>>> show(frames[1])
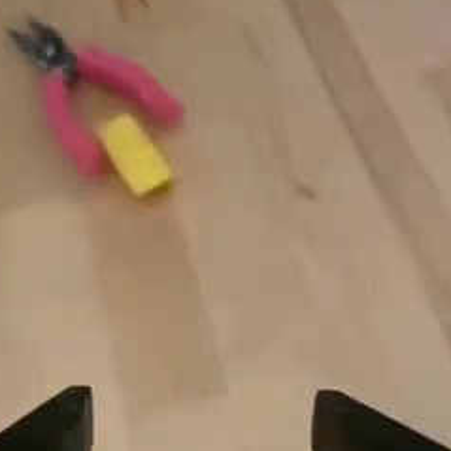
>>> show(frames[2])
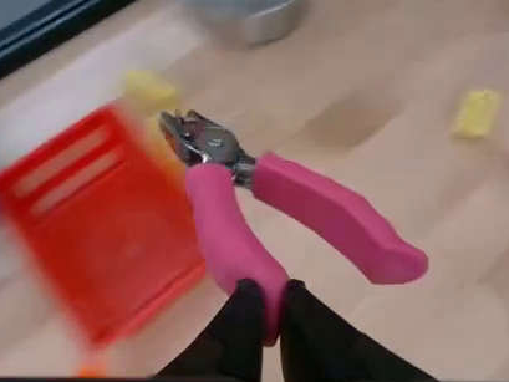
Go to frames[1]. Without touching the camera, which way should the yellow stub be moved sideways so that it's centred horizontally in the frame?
Right
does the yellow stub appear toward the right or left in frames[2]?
Right
